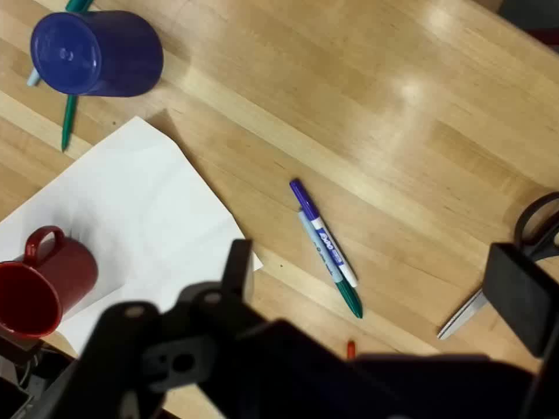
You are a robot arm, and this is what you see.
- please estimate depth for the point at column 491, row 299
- The camera is 155 millimeters from the point at column 491, row 299.
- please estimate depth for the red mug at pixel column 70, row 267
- The camera is 479 millimeters from the red mug at pixel column 70, row 267.
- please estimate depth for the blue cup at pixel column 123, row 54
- The camera is 366 millimeters from the blue cup at pixel column 123, row 54.
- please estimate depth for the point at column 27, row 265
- The camera is 441 millimeters from the point at column 27, row 265.
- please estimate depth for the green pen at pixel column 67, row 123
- The camera is 459 millimeters from the green pen at pixel column 67, row 123.
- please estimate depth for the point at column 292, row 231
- The camera is 464 millimeters from the point at column 292, row 231.
